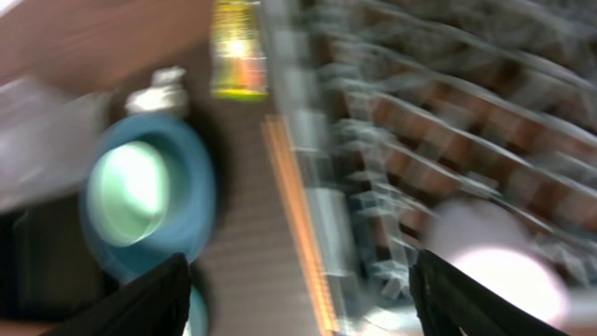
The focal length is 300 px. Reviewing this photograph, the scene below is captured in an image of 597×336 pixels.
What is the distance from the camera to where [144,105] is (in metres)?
0.37

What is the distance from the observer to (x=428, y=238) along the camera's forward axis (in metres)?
0.28

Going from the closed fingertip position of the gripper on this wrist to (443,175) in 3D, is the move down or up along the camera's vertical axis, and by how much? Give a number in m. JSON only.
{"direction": "up", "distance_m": 0.026}

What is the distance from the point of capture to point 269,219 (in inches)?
13.61

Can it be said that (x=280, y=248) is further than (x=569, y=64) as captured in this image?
Yes

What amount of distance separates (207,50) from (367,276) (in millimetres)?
322

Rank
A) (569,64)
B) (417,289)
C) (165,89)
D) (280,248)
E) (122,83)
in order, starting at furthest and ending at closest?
(122,83)
(165,89)
(280,248)
(569,64)
(417,289)

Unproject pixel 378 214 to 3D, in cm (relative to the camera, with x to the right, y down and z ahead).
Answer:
(8.0, 4.6, 29.5)

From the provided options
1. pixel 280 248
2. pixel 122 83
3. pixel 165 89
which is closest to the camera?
pixel 280 248

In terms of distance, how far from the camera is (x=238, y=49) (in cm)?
34.5

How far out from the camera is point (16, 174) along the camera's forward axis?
0.42 meters

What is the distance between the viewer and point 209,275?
1.234 ft

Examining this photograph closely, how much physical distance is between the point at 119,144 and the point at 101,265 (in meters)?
0.20

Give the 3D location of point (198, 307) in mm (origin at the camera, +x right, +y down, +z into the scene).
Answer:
(-123, 177, 379)

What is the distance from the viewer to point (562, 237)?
23.4 centimetres

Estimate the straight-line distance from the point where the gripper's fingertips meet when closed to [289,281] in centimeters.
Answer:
25.7

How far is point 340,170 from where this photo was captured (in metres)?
0.30

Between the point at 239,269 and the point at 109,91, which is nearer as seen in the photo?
the point at 239,269

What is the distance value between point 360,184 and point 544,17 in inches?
7.79

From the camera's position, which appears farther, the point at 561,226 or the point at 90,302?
the point at 90,302

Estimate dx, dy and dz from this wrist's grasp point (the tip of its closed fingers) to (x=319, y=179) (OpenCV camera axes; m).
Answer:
(0.019, -0.025, 0.146)

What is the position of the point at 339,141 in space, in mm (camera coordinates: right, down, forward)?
(43, -25, 305)

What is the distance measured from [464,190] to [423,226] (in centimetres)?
4.8

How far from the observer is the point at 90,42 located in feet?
1.55

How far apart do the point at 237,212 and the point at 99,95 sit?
298 millimetres

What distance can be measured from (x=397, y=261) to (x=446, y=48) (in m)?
0.20

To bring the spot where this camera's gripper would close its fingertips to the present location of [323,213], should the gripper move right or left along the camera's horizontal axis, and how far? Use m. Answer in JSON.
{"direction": "right", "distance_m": 0.022}
